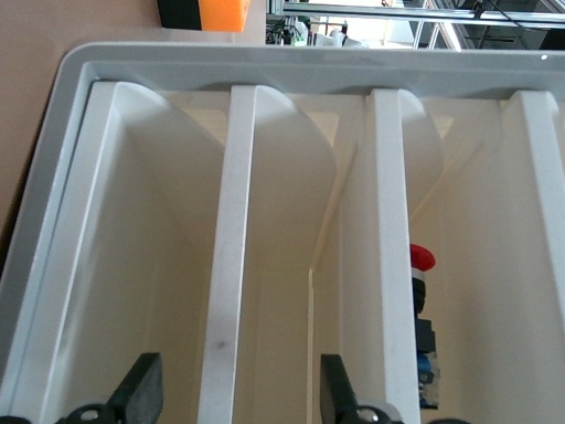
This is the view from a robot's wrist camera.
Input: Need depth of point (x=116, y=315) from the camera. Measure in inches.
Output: 8 in
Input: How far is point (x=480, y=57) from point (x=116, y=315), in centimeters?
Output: 21 cm
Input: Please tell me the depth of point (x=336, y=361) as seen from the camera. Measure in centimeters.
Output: 15 cm
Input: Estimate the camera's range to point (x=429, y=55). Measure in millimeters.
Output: 202 mm
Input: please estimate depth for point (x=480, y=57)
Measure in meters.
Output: 0.20 m
